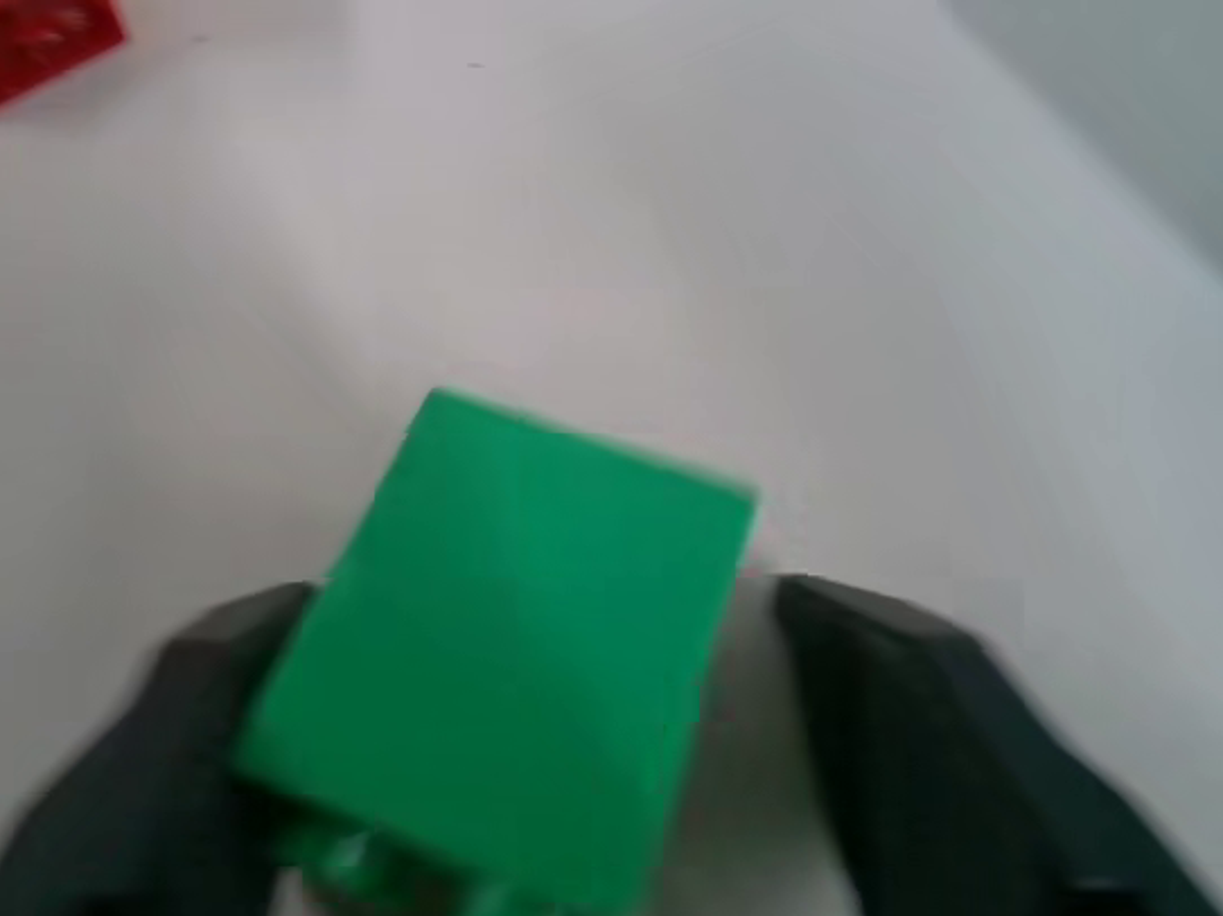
Looking at this photo, what's the depth of the green block at (520, 655)? Round it. About 8 centimetres
gripper aperture needed for the green block at (520, 655)? Round it. About 4 centimetres
